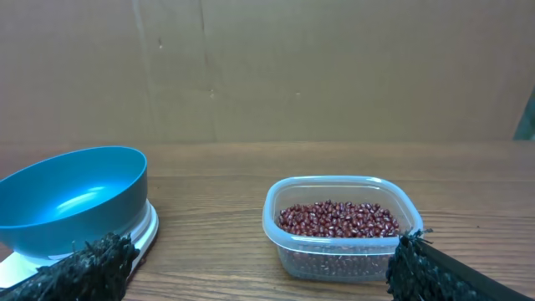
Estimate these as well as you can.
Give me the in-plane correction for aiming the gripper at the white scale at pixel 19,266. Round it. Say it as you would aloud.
Twenty-eight centimetres to the left, seventeen centimetres down

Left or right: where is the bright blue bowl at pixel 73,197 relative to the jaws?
Left

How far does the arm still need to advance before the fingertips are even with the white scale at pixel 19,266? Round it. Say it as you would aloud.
Fifteen centimetres

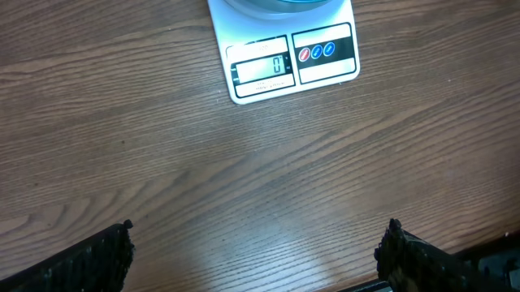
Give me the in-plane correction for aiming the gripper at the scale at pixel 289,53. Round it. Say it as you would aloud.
Three centimetres to the right, four centimetres up

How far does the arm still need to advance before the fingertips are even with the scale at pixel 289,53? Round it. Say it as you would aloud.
Twenty-three centimetres

